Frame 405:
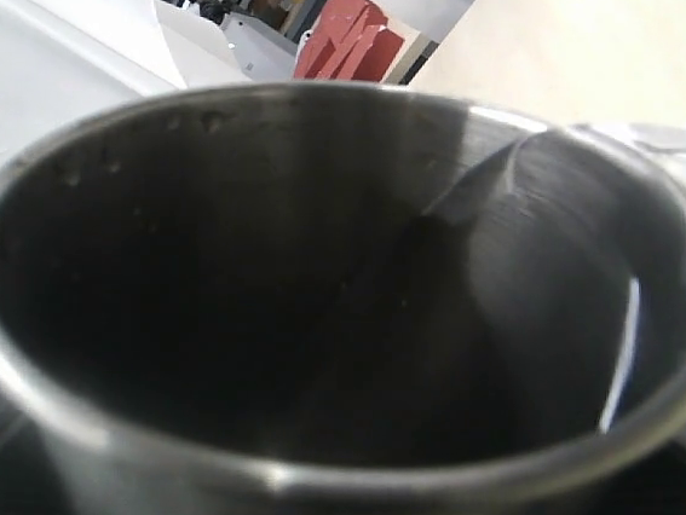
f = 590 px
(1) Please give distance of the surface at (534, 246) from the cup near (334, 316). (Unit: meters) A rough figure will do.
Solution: about 0.05 m
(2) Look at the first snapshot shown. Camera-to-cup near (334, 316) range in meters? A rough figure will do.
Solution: about 0.15 m
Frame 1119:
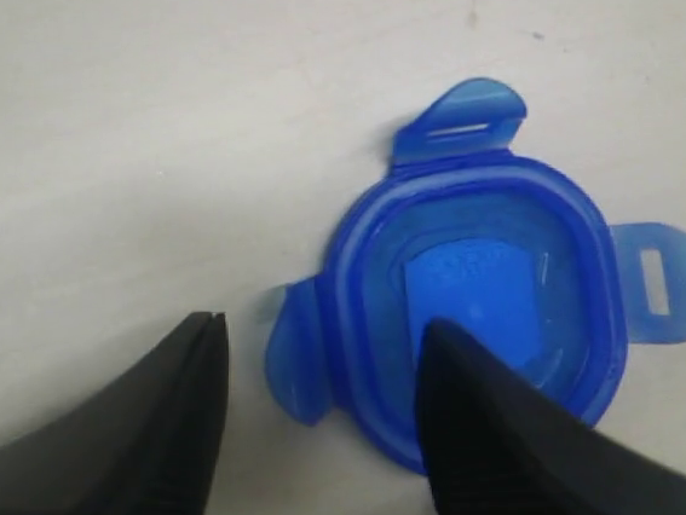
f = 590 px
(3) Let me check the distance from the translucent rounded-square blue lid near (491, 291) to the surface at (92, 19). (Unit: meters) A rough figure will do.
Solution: about 0.12 m
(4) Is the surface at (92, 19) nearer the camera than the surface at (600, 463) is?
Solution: no
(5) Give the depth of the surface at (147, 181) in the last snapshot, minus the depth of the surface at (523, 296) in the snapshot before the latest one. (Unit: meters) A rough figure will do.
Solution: 0.02 m
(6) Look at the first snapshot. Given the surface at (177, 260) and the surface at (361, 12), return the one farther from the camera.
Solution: the surface at (361, 12)
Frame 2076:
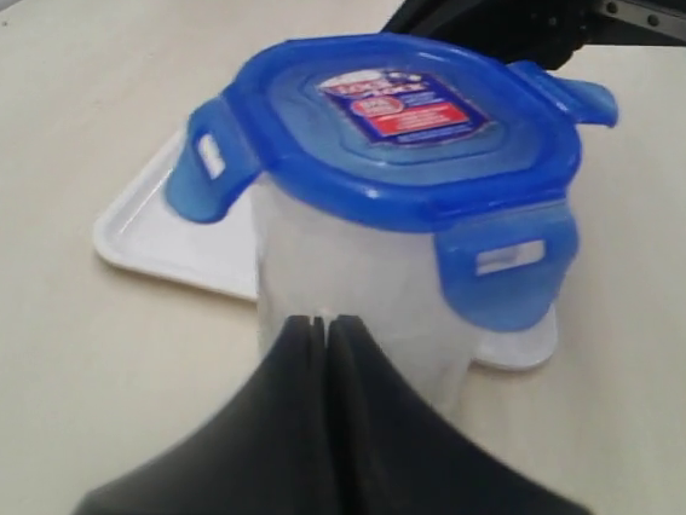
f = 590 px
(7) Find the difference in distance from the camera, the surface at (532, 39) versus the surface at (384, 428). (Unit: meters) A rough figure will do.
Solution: about 0.16 m
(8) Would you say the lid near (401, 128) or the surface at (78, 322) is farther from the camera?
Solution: the surface at (78, 322)
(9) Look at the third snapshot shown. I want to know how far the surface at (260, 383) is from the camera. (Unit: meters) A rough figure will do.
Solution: about 0.09 m
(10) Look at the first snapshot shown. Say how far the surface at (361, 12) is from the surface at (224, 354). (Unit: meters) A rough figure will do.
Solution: about 1.21 m
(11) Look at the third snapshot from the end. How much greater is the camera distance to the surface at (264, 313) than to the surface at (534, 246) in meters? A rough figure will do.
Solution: about 0.02 m
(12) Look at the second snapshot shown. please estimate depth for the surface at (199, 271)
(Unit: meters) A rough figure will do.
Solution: about 0.15 m
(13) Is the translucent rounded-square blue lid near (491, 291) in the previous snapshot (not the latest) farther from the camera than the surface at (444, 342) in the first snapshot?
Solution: yes
